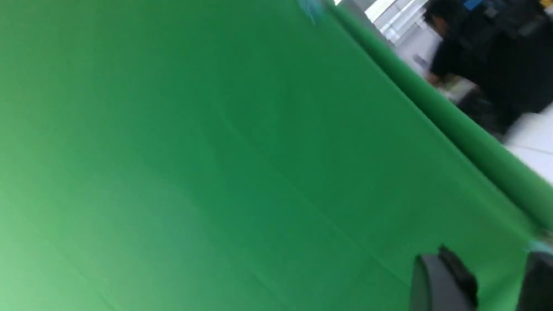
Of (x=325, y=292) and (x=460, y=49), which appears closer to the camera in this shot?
(x=325, y=292)

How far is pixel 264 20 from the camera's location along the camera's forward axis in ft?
2.178

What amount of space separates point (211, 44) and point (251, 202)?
22.2cm

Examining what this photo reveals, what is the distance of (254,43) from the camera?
0.671m

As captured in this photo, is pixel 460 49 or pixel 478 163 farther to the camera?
pixel 460 49

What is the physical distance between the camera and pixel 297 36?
2.160 ft

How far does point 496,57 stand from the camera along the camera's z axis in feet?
6.928

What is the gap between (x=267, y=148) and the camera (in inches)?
27.14

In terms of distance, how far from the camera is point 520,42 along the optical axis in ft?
6.509

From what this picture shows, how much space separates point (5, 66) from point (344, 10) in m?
0.487

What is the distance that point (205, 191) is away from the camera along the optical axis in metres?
0.706

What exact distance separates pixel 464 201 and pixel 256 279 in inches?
12.13

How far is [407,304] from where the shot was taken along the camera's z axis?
0.685 m

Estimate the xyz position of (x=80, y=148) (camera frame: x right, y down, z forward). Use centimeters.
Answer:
(-27.7, -0.9, 72.7)

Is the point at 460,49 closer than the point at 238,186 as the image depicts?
No

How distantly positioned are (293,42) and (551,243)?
0.449 metres

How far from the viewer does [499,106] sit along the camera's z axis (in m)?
2.128

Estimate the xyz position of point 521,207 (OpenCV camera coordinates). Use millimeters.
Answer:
(344, 74, 693)

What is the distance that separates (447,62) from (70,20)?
206.0 cm

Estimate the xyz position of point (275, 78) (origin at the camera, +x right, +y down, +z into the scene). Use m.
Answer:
(-0.001, -0.104, 0.674)

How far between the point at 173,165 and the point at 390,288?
13.66 inches
